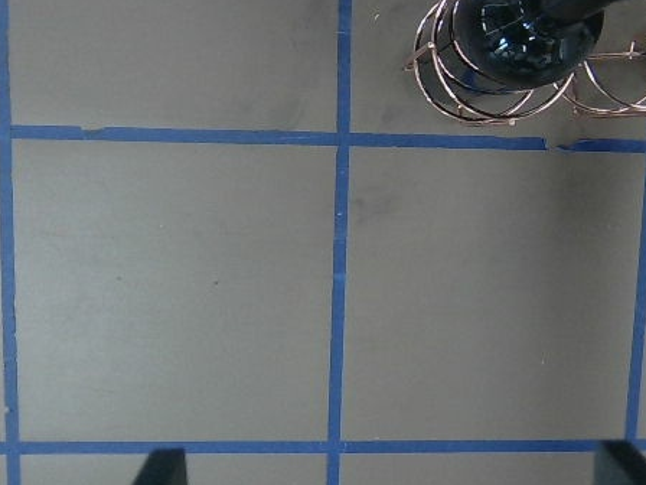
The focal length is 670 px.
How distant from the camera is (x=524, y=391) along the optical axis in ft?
1.734

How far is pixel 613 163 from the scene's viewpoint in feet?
1.644

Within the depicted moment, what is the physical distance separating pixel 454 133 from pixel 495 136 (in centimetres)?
3.1

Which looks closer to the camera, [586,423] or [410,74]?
[410,74]

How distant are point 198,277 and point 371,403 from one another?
0.544 ft

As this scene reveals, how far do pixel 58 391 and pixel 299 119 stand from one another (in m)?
0.275

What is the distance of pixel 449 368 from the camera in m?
0.524

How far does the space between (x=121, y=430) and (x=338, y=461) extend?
0.169 metres

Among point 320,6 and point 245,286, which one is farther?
point 245,286

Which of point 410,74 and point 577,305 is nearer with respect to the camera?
point 410,74

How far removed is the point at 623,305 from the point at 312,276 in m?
0.245

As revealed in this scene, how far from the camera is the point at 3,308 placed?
50.5cm

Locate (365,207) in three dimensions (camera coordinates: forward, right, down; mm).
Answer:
(501, 32, -27)

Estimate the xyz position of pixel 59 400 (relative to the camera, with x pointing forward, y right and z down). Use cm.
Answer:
(51.8, -20.0, 12.0)

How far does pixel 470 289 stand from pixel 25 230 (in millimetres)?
336

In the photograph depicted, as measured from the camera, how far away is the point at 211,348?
0.515 m

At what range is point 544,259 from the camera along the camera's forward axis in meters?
0.512

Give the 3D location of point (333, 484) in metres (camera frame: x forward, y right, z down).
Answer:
(0.536, 0.009, 0.190)

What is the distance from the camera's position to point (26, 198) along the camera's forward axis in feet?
1.614

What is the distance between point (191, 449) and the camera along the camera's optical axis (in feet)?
1.733

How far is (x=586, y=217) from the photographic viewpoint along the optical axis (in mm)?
507
